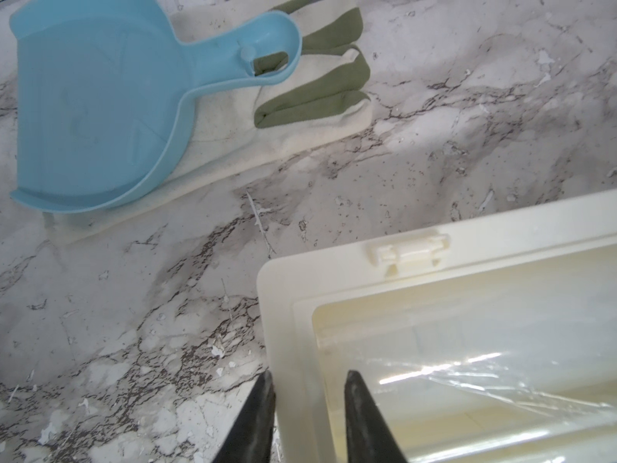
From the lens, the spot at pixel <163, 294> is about 17.4 centimeters away.
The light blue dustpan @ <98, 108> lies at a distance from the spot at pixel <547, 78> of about 32.2 centimeters.
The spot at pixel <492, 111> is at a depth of 19.1 centimeters.
